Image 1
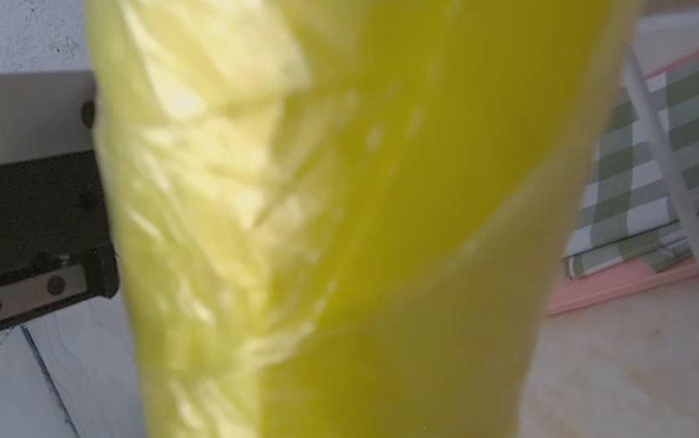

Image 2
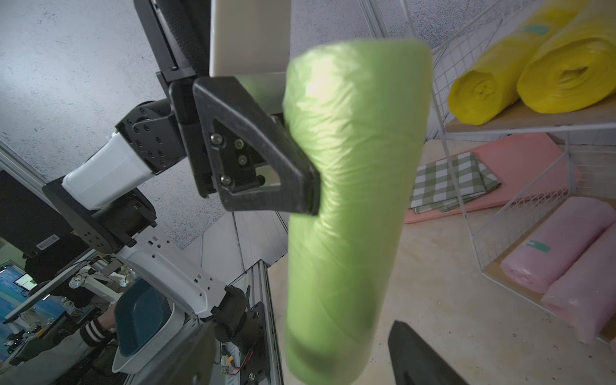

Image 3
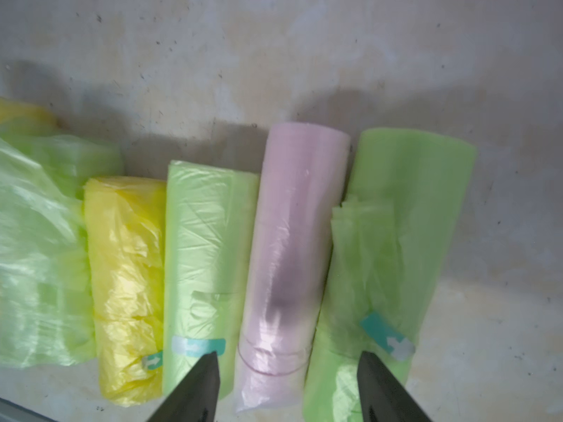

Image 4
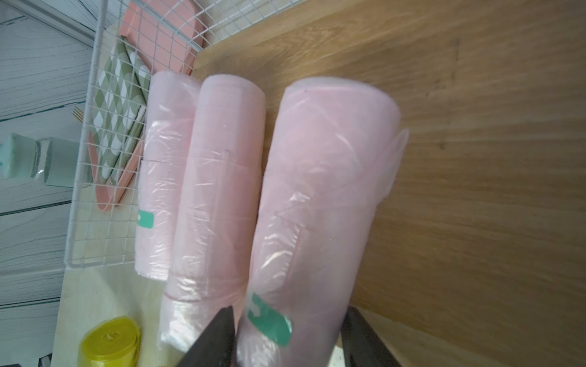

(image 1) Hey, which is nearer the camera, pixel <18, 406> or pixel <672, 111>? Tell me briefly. Pixel <672, 111>, by the look of it.
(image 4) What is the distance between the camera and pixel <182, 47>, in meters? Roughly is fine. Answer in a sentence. I'd estimate 0.23 meters.
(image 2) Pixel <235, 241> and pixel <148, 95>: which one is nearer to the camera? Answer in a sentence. Pretty sure it's pixel <148, 95>.
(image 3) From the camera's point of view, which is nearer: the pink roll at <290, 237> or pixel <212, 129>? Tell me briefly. Going with the pink roll at <290, 237>.
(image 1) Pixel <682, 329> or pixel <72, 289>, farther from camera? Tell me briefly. Farther: pixel <682, 329>
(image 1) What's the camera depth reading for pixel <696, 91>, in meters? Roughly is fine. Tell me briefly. Around 0.44 meters.
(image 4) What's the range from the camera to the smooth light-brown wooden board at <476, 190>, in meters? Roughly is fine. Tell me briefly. Depth: 0.08 meters.
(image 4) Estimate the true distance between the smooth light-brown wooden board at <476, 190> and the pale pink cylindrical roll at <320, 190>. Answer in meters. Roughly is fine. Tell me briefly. Best guess: 0.07 meters.
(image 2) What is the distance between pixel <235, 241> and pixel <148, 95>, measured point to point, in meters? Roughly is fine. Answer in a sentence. I get 0.46 meters.
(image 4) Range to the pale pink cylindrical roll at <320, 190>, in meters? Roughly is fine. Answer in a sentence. The pale pink cylindrical roll at <320, 190> sits about 0.08 meters away.
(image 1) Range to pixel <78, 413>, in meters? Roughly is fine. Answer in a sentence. The depth is 0.62 meters.
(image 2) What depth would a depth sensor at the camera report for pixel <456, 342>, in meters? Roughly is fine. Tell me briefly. About 0.29 meters from the camera.
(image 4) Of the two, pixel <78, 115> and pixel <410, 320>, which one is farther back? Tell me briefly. Pixel <78, 115>, by depth.
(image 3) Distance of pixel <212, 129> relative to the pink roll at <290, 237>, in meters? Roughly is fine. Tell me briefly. Approximately 0.09 meters.
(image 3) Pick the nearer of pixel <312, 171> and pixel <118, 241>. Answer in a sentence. Pixel <312, 171> is in front.
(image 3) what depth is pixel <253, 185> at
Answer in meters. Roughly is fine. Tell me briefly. 0.12 meters from the camera.
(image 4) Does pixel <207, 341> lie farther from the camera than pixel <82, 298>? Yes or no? No
